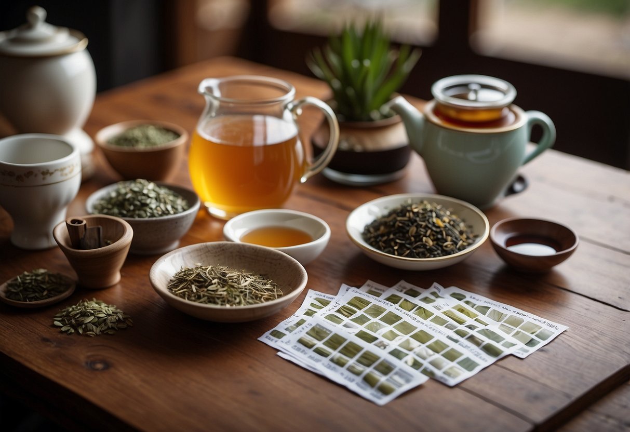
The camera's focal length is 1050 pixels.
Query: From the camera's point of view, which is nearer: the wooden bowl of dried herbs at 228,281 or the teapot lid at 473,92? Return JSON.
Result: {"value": "wooden bowl of dried herbs"}
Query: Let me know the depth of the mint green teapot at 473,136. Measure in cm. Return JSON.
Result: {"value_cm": 120}
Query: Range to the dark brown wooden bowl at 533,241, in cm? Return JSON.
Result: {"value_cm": 115}
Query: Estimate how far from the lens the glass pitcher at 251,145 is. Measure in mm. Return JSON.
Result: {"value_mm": 1158}
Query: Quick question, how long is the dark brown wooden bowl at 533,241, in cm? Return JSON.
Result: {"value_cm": 10}
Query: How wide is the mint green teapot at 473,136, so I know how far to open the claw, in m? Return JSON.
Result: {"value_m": 0.18}
